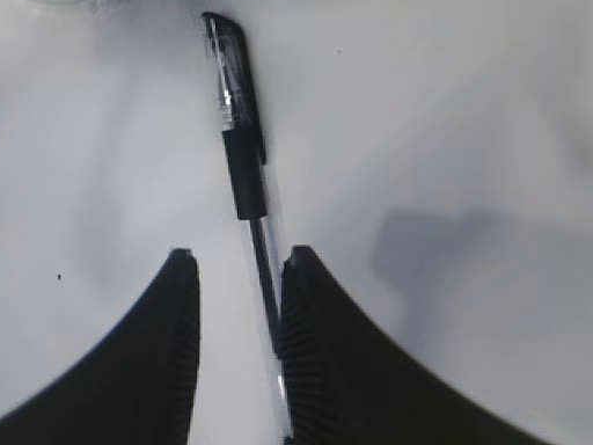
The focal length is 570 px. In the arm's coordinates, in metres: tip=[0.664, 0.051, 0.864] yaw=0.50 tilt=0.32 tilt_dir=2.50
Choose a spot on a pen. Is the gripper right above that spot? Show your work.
Pen: at (239, 138)
Going straight down, the gripper lands at: (261, 196)
Offset right in the picture: about -0.007 m
Offset up in the picture: about 0.020 m
Picture right, in the arm's axes = (cos(yaw), sin(yaw)) = (cos(0.50), sin(0.50)) = (0.878, 0.479)
Picture up, in the arm's axes = (-sin(yaw), cos(yaw)) = (-0.479, 0.878)
Move = offset right * picture right + offset up * picture up = -0.007 * (0.878, 0.479) + 0.020 * (-0.479, 0.878) = (-0.016, 0.014) m
Target = tip + move = (0.664, 0.051) + (-0.016, 0.014) = (0.648, 0.065) m
Length of the move = sqrt((-0.016)^2 + 0.014^2) = 0.021 m
Lined up (within 0.02 m)? 0.021 >= 0.02, so no
